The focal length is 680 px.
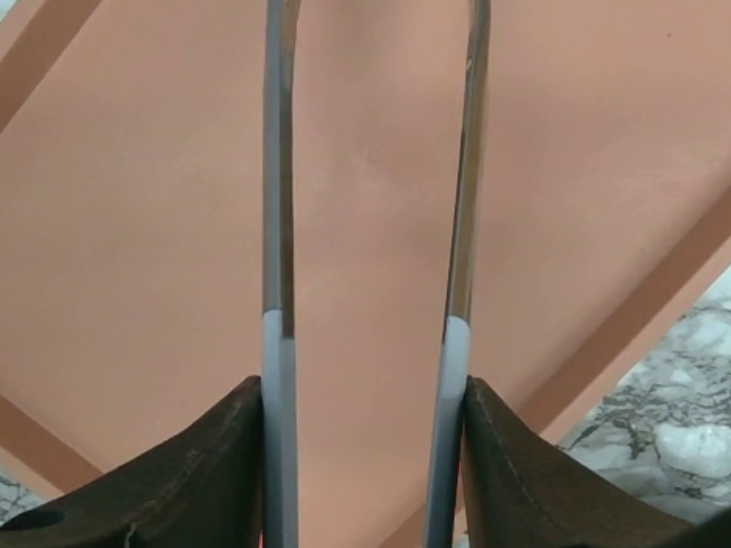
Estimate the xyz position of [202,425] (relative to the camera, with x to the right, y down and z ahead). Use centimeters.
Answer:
(-2.7, 2.6, 11.4)

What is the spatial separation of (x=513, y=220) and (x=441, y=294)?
37mm

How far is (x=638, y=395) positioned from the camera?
267mm

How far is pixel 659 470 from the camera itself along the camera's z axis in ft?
0.890

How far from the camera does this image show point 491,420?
0.112 m

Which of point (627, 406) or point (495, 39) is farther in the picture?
point (627, 406)

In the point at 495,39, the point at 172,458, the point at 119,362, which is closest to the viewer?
the point at 172,458

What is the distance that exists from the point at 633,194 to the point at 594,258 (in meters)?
0.027

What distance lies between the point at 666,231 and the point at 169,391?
0.639ft

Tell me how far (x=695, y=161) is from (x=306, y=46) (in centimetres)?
14.4

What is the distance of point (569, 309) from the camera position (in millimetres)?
247

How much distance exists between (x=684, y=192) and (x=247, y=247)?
16.0 cm

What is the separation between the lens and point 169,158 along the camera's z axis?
0.813ft

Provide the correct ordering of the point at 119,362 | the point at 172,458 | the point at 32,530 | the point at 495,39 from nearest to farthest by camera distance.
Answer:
the point at 32,530 → the point at 172,458 → the point at 495,39 → the point at 119,362

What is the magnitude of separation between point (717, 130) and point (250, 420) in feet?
0.666

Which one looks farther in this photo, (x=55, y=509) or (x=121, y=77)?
(x=121, y=77)

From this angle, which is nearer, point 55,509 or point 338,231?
point 55,509

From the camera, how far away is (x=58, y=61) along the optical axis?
0.244m

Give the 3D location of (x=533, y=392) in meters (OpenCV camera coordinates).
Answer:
(0.064, 0.045, 0.251)

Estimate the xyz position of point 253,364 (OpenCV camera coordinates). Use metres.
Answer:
(-0.042, 0.034, 0.257)

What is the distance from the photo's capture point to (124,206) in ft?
0.823

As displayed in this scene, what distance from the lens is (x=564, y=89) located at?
238mm

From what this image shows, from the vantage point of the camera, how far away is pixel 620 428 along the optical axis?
27.0 cm
